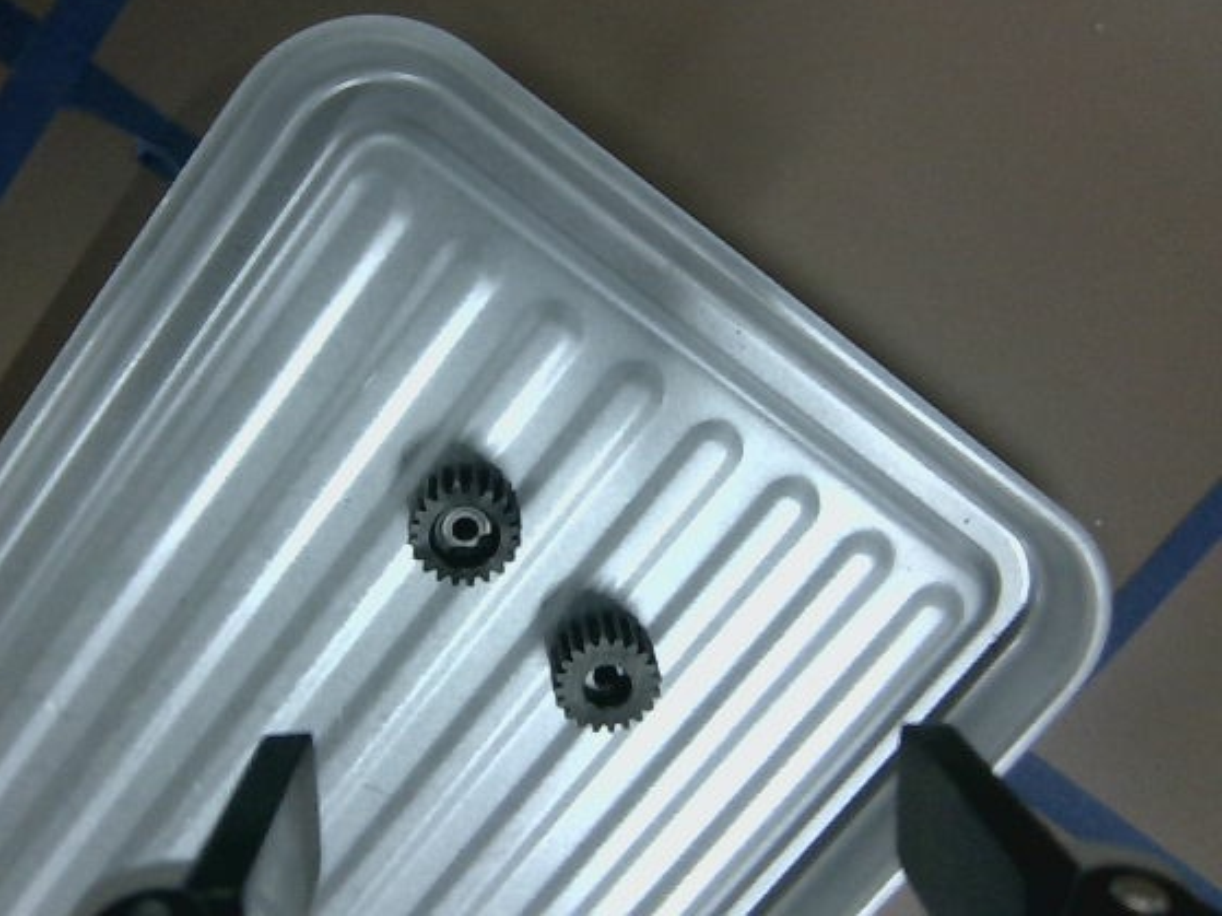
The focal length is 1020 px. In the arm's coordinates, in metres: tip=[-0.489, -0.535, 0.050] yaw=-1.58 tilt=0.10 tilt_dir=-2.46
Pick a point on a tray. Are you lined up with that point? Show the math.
Tray: pixel (545, 215)
Where the gripper would land: (575, 652)
Offset right in the picture ≈ -0.004 m
Offset up in the picture ≈ 0.084 m
Picture right, in the arm's axes = (cos(yaw), sin(yaw)) = (cos(-1.58), sin(-1.58)) = (-0.009, -1.000)
Picture up, in the arm's axes = (-sin(yaw), cos(yaw)) = (1.000, -0.009)
Move = offset right · picture right + offset up · picture up = -0.004 · (-0.009, -1.000) + 0.084 · (1.000, -0.009) = (0.084, 0.003) m
Target = tip + move = (-0.489, -0.535) + (0.084, 0.003) = (-0.405, -0.532) m
Distance to move = √(0.084² + 0.003²) = 0.084 m
Lined up (within 0.02 m)? 0.084 ≥ 0.02, so no
